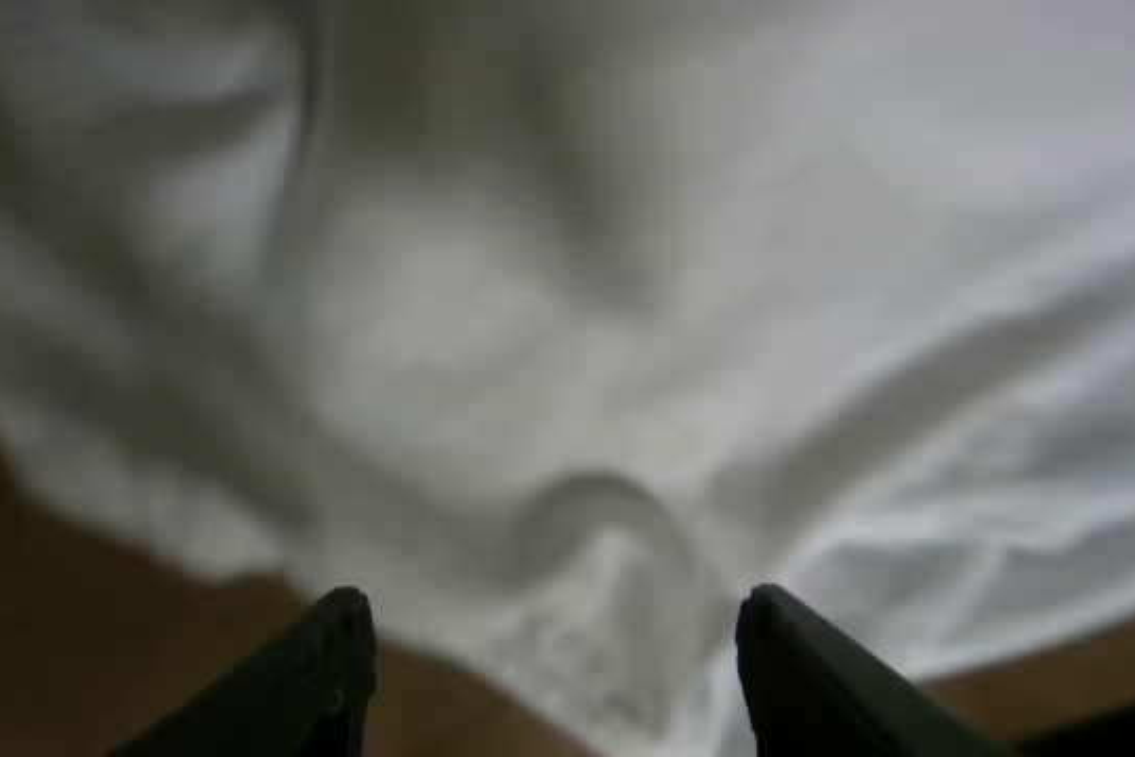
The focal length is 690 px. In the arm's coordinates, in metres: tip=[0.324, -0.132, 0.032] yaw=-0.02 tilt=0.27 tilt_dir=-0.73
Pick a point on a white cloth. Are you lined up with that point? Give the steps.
White cloth: pixel (549, 316)
Spot straight below the gripper: (509, 439)
Offset right in the picture: about 0.007 m
Offset up in the picture: about 0.026 m
Picture right, in the arm's axes = (cos(yaw), sin(yaw)) = (cos(-0.02), sin(-0.02)) = (1.000, -0.020)
Picture up, in the arm's axes = (-sin(yaw), cos(yaw)) = (0.020, 1.000)
Move = offset right * picture right + offset up * picture up = 0.007 * (1.000, -0.020) + 0.026 * (0.020, 1.000) = (0.008, 0.026) m
Target = tip + move = (0.324, -0.132) + (0.008, 0.026) = (0.332, -0.106) m
Length of the move = sqrt(0.008^2 + 0.026^2) = 0.027 m
Lined up (within 0.02 m)? 0.027 >= 0.02, so no
